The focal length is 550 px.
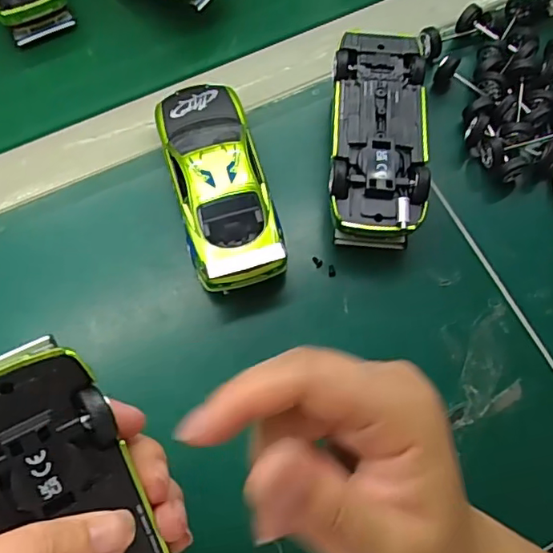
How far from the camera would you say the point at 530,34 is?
356mm

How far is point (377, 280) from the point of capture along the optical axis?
324mm

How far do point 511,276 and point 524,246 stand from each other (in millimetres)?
20

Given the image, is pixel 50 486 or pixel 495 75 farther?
pixel 495 75

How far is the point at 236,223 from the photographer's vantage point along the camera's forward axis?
306 mm

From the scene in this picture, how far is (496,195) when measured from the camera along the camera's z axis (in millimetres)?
342

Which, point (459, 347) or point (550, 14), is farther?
point (550, 14)

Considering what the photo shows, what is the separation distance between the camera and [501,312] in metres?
0.315

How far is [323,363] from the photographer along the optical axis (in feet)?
0.568

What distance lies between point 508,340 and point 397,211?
3.78 inches

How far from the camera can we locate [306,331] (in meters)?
0.317

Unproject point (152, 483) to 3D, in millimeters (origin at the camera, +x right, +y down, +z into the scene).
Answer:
(-45, 75, 200)

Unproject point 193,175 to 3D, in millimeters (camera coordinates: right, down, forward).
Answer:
(-45, -54, 298)

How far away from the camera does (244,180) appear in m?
0.299

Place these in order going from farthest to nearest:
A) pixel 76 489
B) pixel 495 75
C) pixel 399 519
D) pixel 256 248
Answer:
pixel 495 75 → pixel 256 248 → pixel 76 489 → pixel 399 519

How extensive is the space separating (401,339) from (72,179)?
221 mm

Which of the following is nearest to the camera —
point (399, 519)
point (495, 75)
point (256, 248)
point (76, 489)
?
point (399, 519)

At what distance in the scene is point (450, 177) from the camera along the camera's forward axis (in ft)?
1.142

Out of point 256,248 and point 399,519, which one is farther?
point 256,248

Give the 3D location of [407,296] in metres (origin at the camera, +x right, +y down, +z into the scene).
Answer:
(0.076, 0.012, 0.321)

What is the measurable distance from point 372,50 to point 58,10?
0.684ft

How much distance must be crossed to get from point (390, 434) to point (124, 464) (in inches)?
3.65

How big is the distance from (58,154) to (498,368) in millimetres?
290
